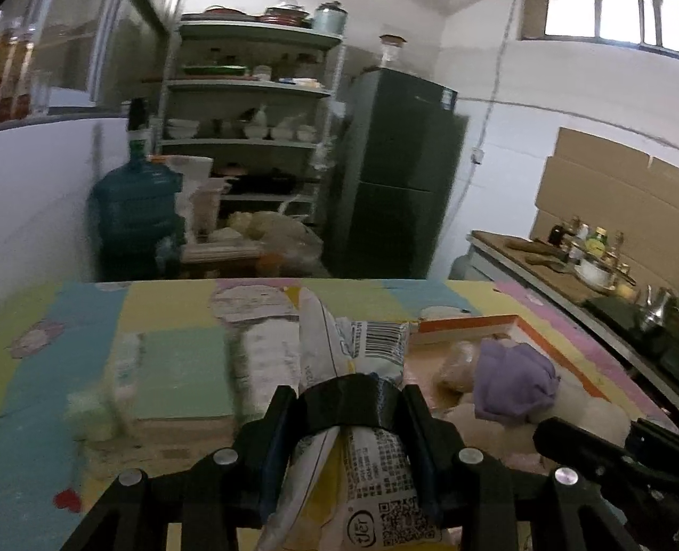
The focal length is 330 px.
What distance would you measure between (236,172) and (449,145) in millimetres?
1404

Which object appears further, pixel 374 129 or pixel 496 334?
pixel 374 129

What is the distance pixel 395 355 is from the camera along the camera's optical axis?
0.383ft

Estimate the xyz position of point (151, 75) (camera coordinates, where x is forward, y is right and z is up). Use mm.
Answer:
(1386, -1080, 1180)

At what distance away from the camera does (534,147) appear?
150.8cm

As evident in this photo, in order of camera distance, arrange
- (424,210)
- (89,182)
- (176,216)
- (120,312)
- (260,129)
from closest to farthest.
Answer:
(120,312) < (89,182) < (176,216) < (260,129) < (424,210)

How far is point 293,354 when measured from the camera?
24.2cm

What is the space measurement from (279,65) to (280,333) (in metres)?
2.183

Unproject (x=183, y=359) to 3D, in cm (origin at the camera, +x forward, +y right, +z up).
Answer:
(20.6, -11.1, -5.7)

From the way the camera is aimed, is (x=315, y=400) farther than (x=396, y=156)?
No

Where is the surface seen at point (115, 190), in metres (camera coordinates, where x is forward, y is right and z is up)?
(0.751, -0.635, 0.258)

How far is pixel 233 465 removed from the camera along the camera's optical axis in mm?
70

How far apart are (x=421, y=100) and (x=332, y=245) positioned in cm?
112.9

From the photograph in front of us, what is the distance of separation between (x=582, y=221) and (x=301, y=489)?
169.9 cm

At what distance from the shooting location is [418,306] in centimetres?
47.4

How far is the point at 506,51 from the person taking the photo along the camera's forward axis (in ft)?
5.103

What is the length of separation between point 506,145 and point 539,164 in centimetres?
28.7

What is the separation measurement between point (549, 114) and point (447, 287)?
5.147 feet

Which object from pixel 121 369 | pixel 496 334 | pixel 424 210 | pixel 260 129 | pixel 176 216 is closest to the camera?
pixel 121 369

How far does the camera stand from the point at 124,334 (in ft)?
0.774

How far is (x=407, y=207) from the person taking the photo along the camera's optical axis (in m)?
2.089

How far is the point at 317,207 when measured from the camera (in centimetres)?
225.1

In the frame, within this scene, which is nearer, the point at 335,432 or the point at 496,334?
the point at 335,432
